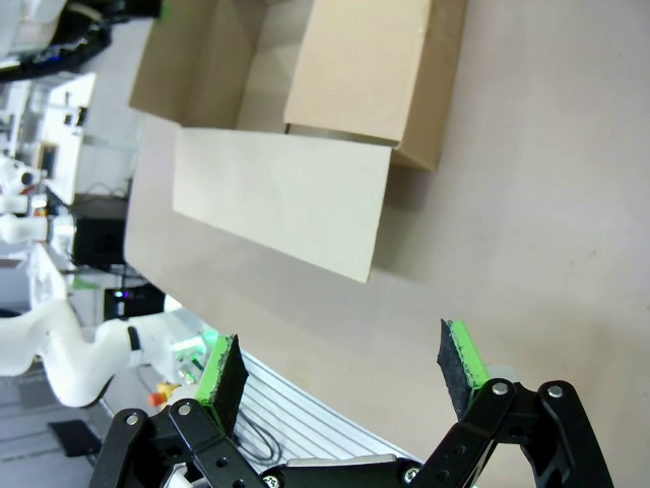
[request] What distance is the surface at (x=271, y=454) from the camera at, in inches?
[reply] The camera is 29.3in from the surface at (x=271, y=454).
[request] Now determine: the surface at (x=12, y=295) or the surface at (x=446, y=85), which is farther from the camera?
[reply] the surface at (x=12, y=295)
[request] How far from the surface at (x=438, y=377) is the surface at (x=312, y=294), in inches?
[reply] 7.7in or so.
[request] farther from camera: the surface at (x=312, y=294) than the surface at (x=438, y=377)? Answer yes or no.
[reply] Yes.
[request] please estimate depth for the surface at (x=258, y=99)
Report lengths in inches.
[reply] About 21.1in from the camera.
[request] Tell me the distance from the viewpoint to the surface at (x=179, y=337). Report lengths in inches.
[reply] Around 31.7in.
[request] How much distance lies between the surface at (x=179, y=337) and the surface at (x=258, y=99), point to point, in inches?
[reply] Looks like 22.3in.
